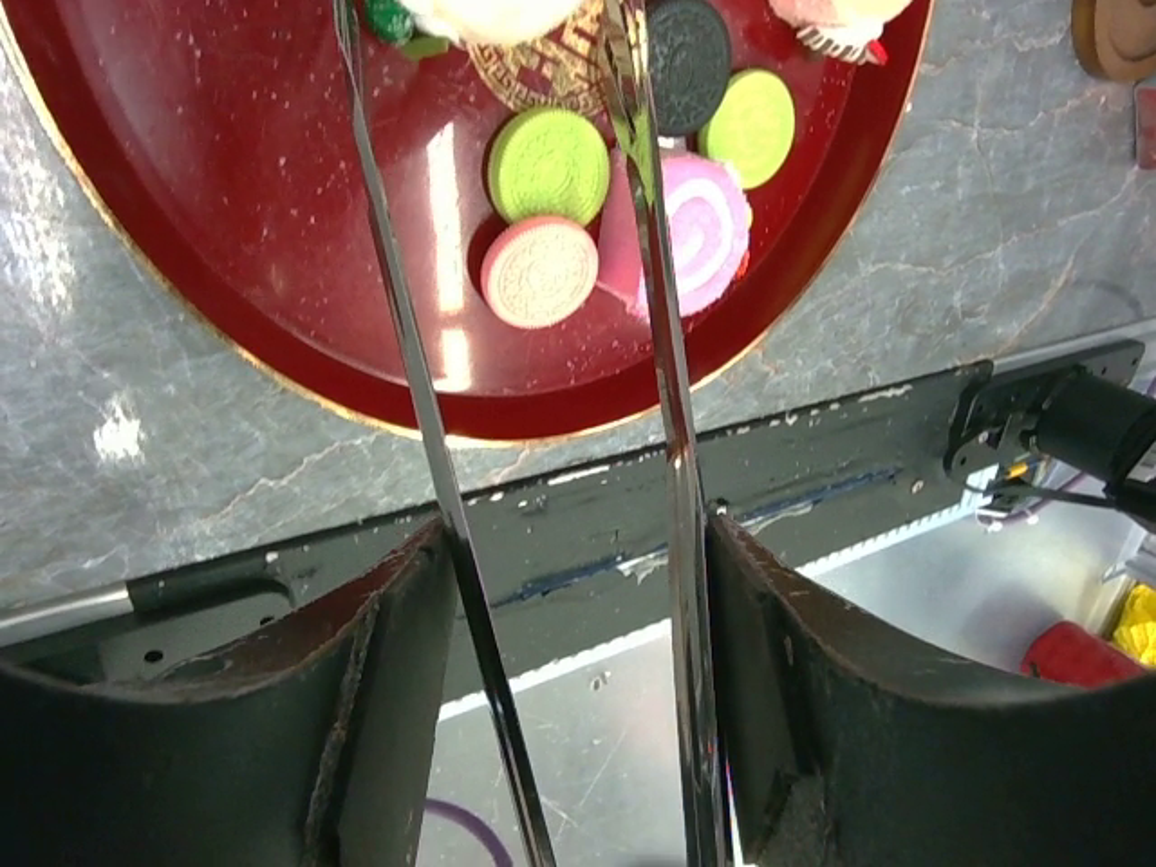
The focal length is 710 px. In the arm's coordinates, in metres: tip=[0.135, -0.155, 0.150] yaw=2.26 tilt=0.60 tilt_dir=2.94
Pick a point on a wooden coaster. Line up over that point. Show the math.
Wooden coaster: at (1113, 31)
Where the gripper would land: (402, 328)
Gap right in the image ≈ 0.376 m
Gap up in the image ≈ 0.097 m
Image right, in the arm's axes = (cos(yaw), sin(yaw)) = (cos(2.26), sin(2.26)) = (-0.636, 0.772)
Image up, in the arm's axes = (-sin(yaw), cos(yaw)) = (-0.772, -0.636)
Move = gap right × image right + gap up × image up = 0.376 × (-0.636, 0.772) + 0.097 × (-0.772, -0.636) = (-0.314, 0.229) m
New position = tip + move = (0.135, -0.155) + (-0.314, 0.229) = (-0.179, 0.074) m
Distance to move = √((-0.314)² + 0.229²) = 0.389 m
Lined up before the move (within 0.02 m)? 0.389 ≥ 0.02, so no
